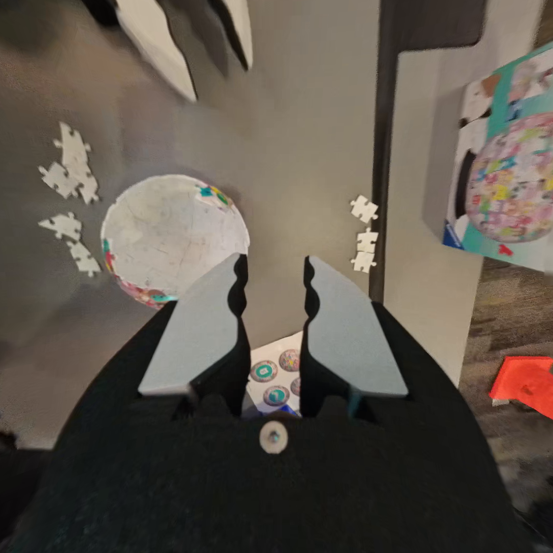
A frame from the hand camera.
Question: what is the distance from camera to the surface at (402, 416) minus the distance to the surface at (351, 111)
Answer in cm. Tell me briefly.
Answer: Close to -21.1 centimetres.

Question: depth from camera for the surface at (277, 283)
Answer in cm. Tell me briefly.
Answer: It's 33.3 centimetres away.

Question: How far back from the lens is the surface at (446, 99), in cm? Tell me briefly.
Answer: The camera is 27.3 centimetres from the surface at (446, 99).

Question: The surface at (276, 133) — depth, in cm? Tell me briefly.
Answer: It's 26.8 centimetres away.

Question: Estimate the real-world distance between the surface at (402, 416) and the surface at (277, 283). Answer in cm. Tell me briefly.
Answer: They're about 27.8 centimetres apart.

